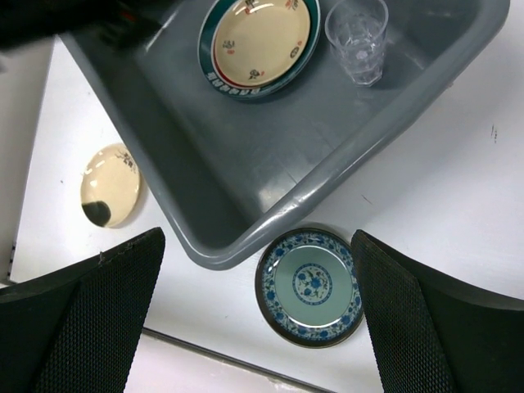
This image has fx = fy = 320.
**Question:** Camera-to-cup range?
**Answer:** The camera sees the cup at a depth of 14.1 in.

**Question:** How far across, left or right, is the cup from the jaws?
**Answer:** The TCP must translate sideways to align with the cup, by 4.0 in right.

**Question:** Determine how far the end effector tips are from the teal plate @ 306,286.
**Answer:** The straight-line distance between the gripper tips and the teal plate @ 306,286 is 11.8 in.

